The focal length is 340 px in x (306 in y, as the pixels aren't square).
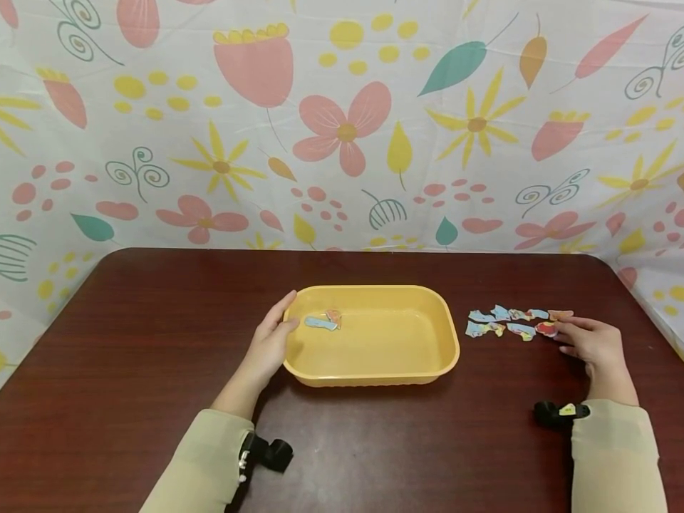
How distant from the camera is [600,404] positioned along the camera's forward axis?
385mm

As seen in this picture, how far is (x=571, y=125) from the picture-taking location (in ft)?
1.319

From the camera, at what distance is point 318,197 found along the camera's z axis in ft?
1.844

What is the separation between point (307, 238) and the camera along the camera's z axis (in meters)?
0.656

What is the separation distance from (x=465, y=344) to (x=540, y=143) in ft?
1.143

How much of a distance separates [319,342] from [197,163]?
0.346 m

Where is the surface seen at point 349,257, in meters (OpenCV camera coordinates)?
(0.016, 0.003, 0.690)

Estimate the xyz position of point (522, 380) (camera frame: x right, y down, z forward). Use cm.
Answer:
(26.7, 20.4, 47.9)

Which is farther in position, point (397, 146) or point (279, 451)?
point (397, 146)

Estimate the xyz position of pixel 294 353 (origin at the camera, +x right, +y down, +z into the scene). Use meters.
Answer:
(-0.071, 0.164, 0.523)

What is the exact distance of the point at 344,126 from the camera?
1.485ft

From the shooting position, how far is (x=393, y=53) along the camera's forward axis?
15.11 inches

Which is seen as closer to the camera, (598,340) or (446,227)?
(598,340)

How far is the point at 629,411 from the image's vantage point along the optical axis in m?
0.366

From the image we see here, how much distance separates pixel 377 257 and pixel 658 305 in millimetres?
513

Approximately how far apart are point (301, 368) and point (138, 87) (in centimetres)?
44.8

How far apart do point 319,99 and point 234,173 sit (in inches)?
7.20

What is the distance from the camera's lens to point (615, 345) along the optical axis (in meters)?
0.437

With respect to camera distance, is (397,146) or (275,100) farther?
(397,146)

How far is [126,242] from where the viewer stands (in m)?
0.680

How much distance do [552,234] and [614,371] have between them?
294 millimetres

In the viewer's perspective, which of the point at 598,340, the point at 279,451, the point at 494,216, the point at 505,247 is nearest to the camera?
the point at 279,451

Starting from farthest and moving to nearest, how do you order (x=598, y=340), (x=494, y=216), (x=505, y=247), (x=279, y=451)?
(x=505, y=247)
(x=494, y=216)
(x=598, y=340)
(x=279, y=451)
